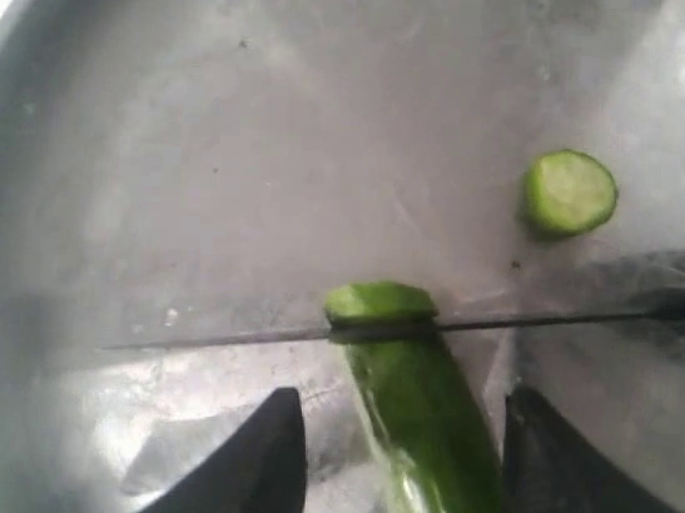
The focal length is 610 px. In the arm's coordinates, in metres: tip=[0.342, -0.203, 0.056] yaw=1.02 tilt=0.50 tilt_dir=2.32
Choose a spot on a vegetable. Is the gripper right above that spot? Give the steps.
Vegetable: pixel (432, 497)
Where the gripper would land: (407, 432)
Gap right in the image ≈ 0.005 m
Gap up in the image ≈ -0.011 m
Image right, in the arm's axes = (cos(yaw), sin(yaw)) = (cos(1.02), sin(1.02)) = (0.523, 0.852)
Image up, in the arm's axes = (-sin(yaw), cos(yaw)) = (-0.852, 0.523)
Move = gap right × image right + gap up × image up = 0.005 × (0.523, 0.852) + (-0.011) × (-0.852, 0.523) = (0.012, -0.001) m
New position = tip + move = (0.342, -0.203) + (0.012, -0.001) = (0.354, -0.204) m
Distance to move = √(0.012² + (-0.001)²) = 0.012 m
Lined up (within 0.02 m)? 0.012 < 0.02, so yes
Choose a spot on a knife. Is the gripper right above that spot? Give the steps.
Knife: pixel (564, 319)
Where the gripper would land: (407, 432)
Gap right in the image ≈ 0.046 m
Gap up in the image ≈ 0.023 m
Image right, in the arm's axes = (cos(yaw), sin(yaw)) = (cos(1.02), sin(1.02)) = (0.523, 0.852)
Image up, in the arm's axes = (-sin(yaw), cos(yaw)) = (-0.852, 0.523)
Move = gap right × image right + gap up × image up = 0.046 × (0.523, 0.852) + 0.023 × (-0.852, 0.523) = (0.004, 0.051) m
New position = tip + move = (0.342, -0.203) + (0.004, 0.051) = (0.346, -0.152) m
Distance to move = √(0.004² + 0.051²) = 0.051 m
Lined up (within 0.02 m)? 0.051 ≥ 0.02, so no
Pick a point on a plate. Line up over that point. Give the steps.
Plate: pixel (189, 147)
Where the gripper would land: (407, 432)
Gap right in the image ≈ -0.048 m
Gap up in the image ≈ 0.065 m
Image right, in the arm's axes = (cos(yaw), sin(yaw)) = (cos(1.02), sin(1.02)) = (0.523, 0.852)
Image up, in the arm's axes = (-sin(yaw), cos(yaw)) = (-0.852, 0.523)
Move = gap right × image right + gap up × image up = -0.048 × (0.523, 0.852) + 0.065 × (-0.852, 0.523) = (-0.080, -0.007) m
New position = tip + move = (0.342, -0.203) + (-0.080, -0.007) = (0.262, -0.210) m
Distance to move = √((-0.080)² + (-0.007)²) = 0.080 m
Lined up to begin with (within 0.02 m)? 0.080 ≥ 0.02, so no
